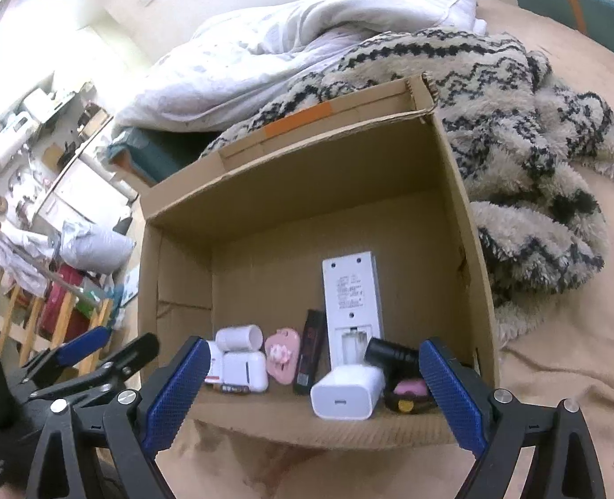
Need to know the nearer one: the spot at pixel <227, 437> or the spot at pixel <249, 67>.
the spot at pixel <227, 437>
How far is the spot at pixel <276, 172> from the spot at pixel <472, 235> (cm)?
14.2 centimetres
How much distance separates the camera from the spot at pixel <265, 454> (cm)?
20.4 centimetres
